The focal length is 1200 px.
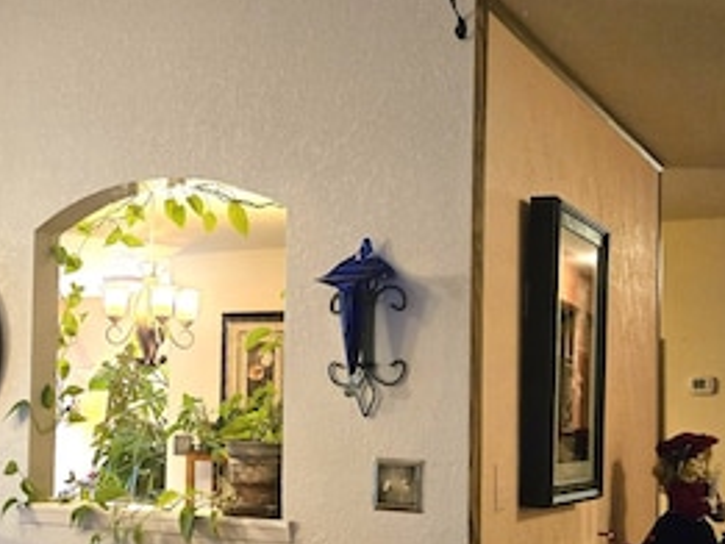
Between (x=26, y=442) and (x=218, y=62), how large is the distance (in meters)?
1.18

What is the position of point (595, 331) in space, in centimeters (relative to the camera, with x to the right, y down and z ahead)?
(65, 18, 355)

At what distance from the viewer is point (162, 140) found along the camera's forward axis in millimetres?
3188

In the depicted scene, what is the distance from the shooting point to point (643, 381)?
4.37 meters

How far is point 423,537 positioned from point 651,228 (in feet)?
6.96

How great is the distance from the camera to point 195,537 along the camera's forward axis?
3001mm

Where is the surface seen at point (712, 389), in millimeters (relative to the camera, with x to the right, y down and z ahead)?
(1524, 536, 5587)

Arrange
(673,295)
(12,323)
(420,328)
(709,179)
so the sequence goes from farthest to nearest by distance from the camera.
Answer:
(673,295)
(709,179)
(12,323)
(420,328)

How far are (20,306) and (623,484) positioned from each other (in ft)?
6.75

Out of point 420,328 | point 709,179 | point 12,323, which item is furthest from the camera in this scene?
point 709,179

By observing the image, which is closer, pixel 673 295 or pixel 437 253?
pixel 437 253

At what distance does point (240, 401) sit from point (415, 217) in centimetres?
79

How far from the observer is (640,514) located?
169 inches

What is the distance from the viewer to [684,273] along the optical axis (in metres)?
5.67

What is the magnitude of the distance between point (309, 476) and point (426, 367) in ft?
1.31

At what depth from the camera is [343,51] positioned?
2.99m

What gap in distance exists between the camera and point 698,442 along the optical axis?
140 inches

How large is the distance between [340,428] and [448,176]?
64cm

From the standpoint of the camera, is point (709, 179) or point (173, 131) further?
point (709, 179)

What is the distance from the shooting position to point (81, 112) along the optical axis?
3320mm

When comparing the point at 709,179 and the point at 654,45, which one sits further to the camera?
the point at 709,179

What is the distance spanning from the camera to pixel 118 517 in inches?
122

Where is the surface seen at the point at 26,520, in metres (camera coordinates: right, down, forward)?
(-0.94, 0.70, 3.24)
